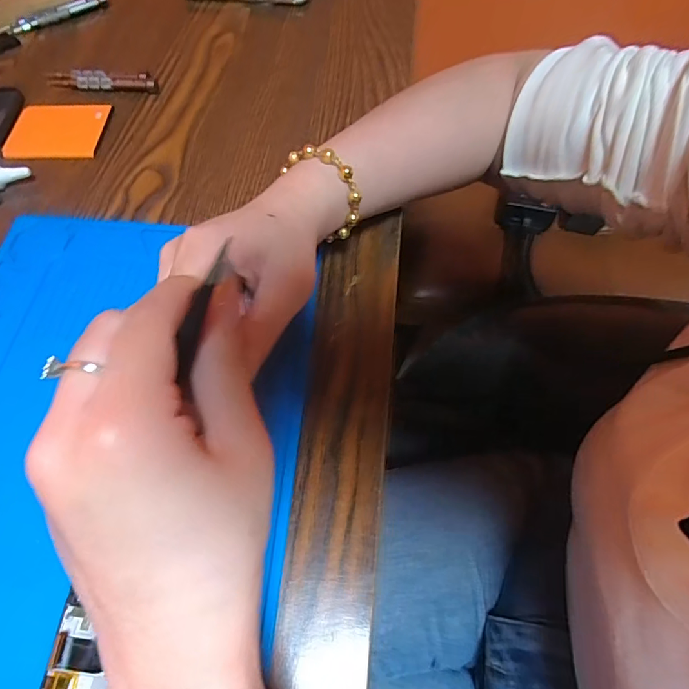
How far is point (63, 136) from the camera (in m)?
0.39
